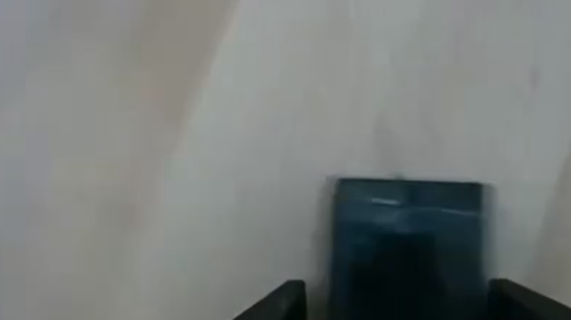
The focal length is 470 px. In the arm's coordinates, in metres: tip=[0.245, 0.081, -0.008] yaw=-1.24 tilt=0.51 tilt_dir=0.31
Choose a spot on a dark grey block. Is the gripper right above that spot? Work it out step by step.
Dark grey block: at (407, 316)
Going straight down, the gripper lands at: (395, 295)
Offset right in the picture ≈ 0.001 m
Offset up in the picture ≈ -0.004 m
Picture right, in the arm's axes = (cos(yaw), sin(yaw)) = (cos(-1.24), sin(-1.24)) = (0.325, -0.946)
Picture up, in the arm's axes = (-sin(yaw), cos(yaw)) = (0.946, 0.325)
Move = offset right × picture right + offset up × picture up = 0.001 × (0.325, -0.946) + (-0.004) × (0.946, 0.325) = (-0.003, -0.002) m
Target = tip + move = (0.245, 0.081) + (-0.003, -0.002) = (0.242, 0.079) m
Length of the move = √((-0.003)² + (-0.002)²) = 0.004 m
Lined up (within 0.02 m)? 0.004 < 0.02, so yes
